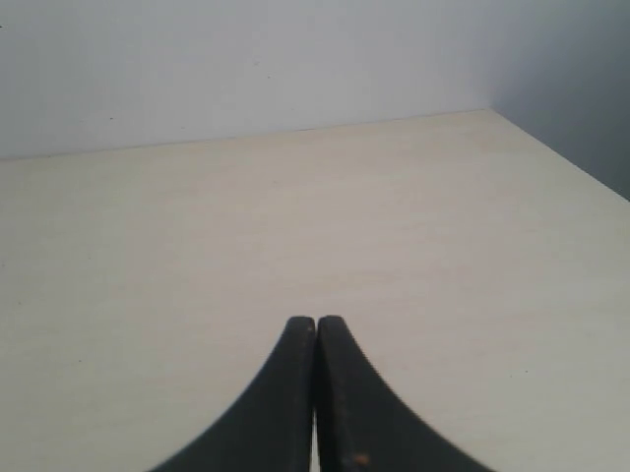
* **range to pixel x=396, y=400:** 3.2 in
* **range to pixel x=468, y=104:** 27.4 in
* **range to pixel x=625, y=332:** 13.9 in
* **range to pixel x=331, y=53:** 24.2 in
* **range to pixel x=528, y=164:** 22.5 in
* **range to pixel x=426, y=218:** 19.1 in
